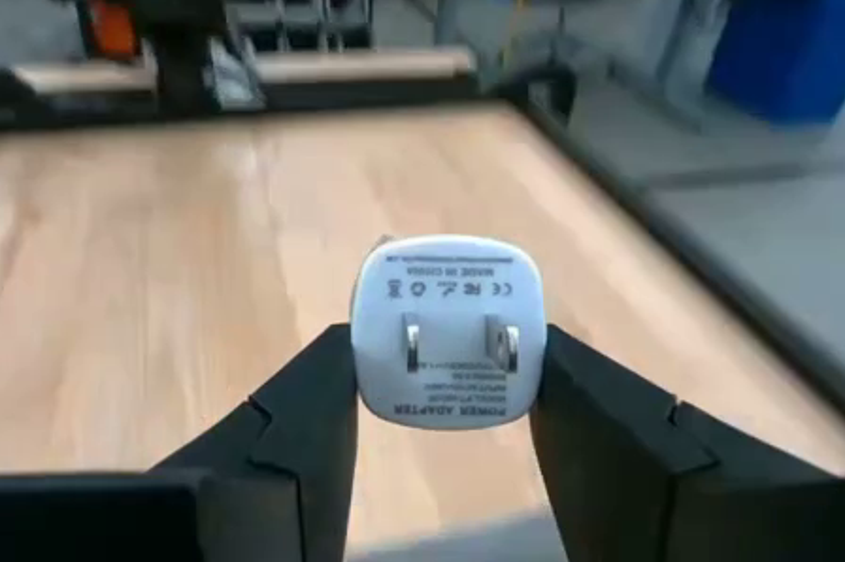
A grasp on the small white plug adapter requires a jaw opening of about 3 cm.
